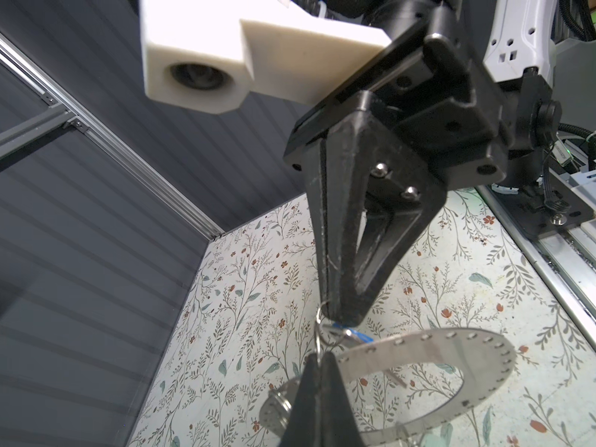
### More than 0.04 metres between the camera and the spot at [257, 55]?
Yes.

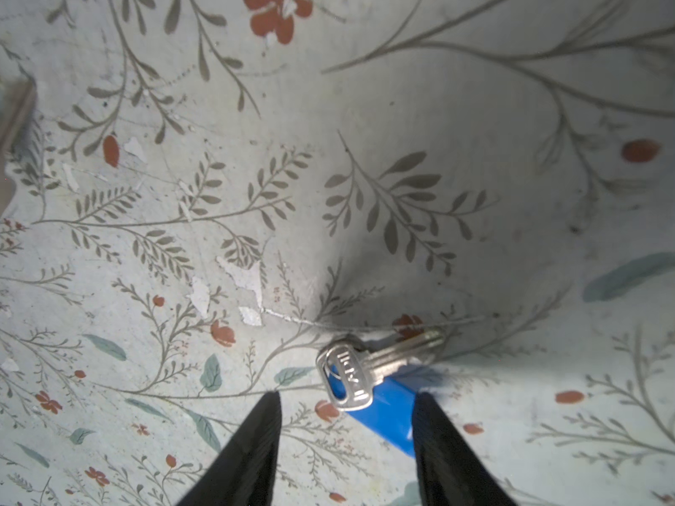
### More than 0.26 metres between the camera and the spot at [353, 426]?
No.

